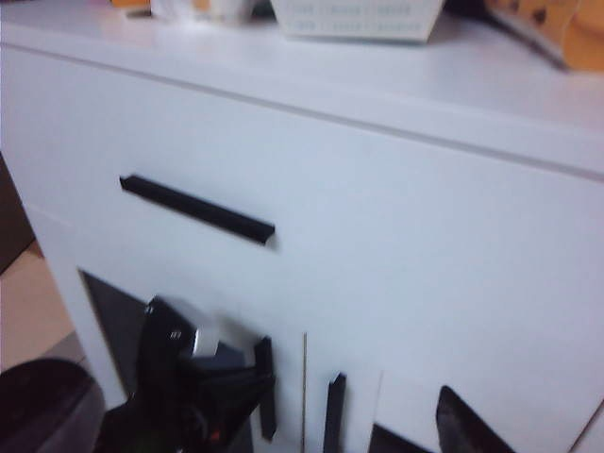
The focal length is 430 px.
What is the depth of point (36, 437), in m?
0.074
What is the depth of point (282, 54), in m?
0.286
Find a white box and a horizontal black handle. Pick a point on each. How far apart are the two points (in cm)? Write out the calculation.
White box: at (359, 19), depth ≈ 29.6 cm
Horizontal black handle: at (193, 209), depth ≈ 33.4 cm
Difference in the image plane ≈ 17.9 cm
Depth difference = 33.4 - 29.6 = 3.8 cm
Total distance = sqrt(difference in the image plane^2 + depth difference^2) = sqrt(17.9^2 + 3.8^2) = 18.3 cm
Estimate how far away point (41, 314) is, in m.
1.616
